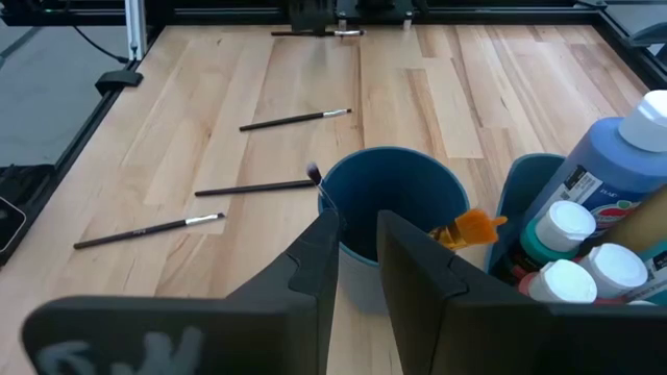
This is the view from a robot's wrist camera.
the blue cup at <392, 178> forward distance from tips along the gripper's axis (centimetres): 12.1
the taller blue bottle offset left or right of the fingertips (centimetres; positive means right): 15.2
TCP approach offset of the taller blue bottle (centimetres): 8.9
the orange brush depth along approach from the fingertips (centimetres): 2.9
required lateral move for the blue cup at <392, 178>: right
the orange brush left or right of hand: right
